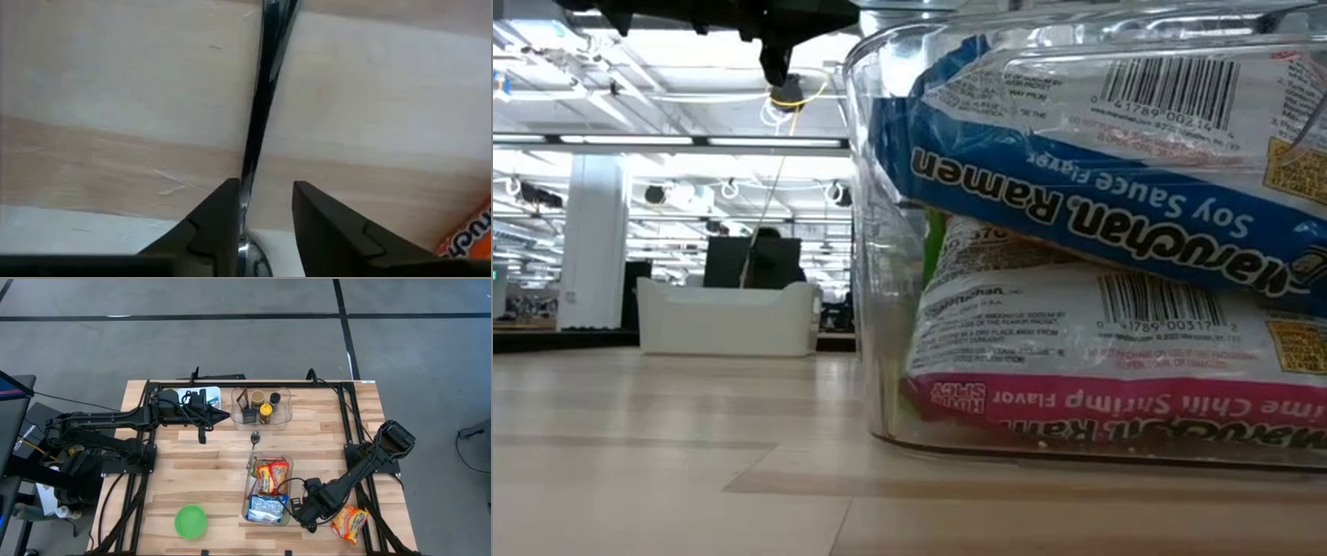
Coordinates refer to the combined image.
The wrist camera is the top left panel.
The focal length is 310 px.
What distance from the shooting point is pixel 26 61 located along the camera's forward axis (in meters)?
0.110

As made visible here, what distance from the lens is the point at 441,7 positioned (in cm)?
11.0

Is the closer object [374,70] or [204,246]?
[204,246]

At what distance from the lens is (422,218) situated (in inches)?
5.54

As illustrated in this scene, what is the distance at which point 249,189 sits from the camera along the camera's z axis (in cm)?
13.2

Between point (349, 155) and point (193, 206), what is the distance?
69mm

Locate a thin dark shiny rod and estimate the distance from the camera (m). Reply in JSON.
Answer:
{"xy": [261, 99], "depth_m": 0.119}

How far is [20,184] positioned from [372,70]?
0.482 ft

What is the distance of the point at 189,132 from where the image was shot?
0.122 meters

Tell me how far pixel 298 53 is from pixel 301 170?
47 millimetres

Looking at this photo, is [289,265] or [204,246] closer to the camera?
[204,246]

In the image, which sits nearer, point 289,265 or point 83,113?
point 83,113

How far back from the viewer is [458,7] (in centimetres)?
11.0

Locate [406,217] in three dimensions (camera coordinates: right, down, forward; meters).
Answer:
(0.072, 0.035, 0.140)

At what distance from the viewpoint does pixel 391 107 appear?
0.401 feet

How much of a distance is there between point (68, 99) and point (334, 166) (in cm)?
10.8

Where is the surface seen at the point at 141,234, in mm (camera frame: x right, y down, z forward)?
(-46, 43, 138)

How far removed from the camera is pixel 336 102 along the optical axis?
0.120m
